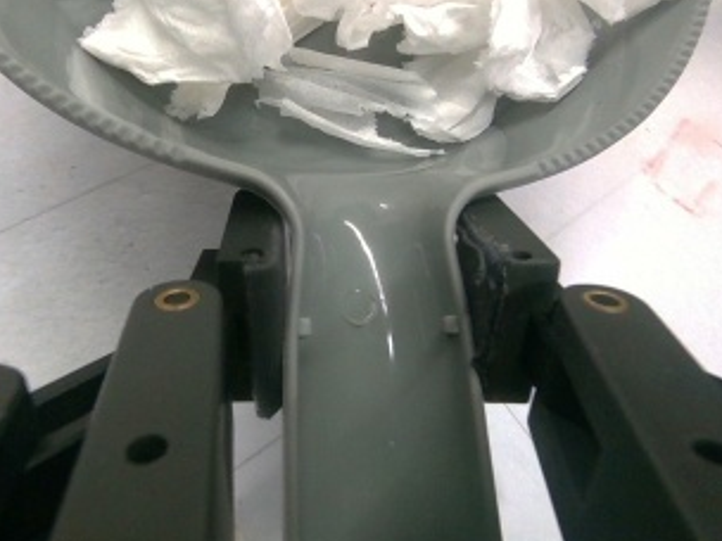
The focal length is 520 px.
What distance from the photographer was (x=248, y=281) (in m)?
0.08

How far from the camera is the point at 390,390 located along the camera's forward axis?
0.08 meters

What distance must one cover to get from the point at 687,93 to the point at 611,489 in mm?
228

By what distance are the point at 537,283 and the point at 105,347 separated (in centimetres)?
11.3

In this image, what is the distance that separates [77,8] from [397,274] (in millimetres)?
86

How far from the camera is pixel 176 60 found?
0.10 meters

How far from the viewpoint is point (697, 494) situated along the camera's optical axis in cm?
4.8

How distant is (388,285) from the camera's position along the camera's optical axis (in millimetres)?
91

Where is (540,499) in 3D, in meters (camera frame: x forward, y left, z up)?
(0.146, -0.050, -0.064)

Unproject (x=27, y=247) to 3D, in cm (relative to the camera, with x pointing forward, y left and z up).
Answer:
(14.0, 9.5, 0.6)

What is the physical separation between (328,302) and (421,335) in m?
0.02

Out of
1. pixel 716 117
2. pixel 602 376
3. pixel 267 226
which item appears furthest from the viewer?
pixel 716 117

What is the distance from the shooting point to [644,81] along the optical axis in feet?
0.35

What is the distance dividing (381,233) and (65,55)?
0.07 meters

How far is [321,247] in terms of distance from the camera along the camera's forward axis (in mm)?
94

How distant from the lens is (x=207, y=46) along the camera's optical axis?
0.10m

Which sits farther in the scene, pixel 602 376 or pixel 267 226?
pixel 267 226

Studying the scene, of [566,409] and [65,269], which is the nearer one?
[566,409]

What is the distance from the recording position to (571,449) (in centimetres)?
7.1

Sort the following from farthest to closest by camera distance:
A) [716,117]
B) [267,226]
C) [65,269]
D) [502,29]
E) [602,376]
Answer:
[716,117], [65,269], [502,29], [267,226], [602,376]

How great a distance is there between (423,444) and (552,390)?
0.02 m

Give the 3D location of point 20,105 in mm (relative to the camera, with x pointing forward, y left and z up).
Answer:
(156, 108, 52)

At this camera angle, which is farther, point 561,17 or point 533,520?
point 533,520
